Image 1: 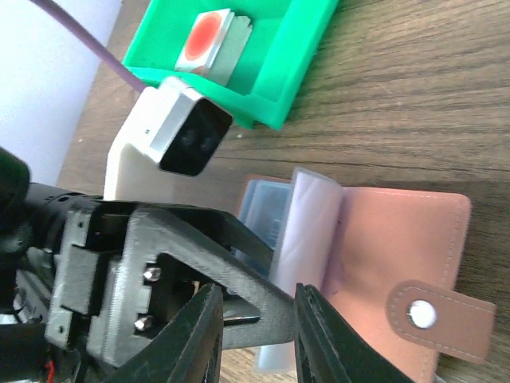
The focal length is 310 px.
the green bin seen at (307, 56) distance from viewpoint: 213 millimeters.
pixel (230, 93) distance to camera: 206 millimeters.
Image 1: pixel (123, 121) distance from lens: 462 millimeters.
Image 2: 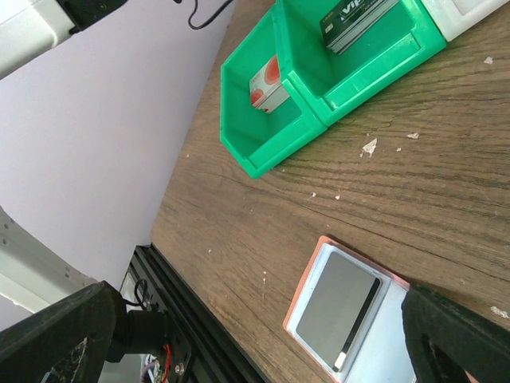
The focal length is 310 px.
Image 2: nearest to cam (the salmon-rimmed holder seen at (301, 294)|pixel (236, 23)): The salmon-rimmed holder seen at (301, 294).
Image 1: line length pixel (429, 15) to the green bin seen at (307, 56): 78 millimeters.
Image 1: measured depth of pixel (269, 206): 213 millimeters.
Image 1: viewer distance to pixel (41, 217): 173 millimeters.
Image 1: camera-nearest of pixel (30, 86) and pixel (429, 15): Pixel (429, 15).
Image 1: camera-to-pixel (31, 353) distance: 353 millimeters.
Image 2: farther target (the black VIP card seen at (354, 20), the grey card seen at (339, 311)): The black VIP card.
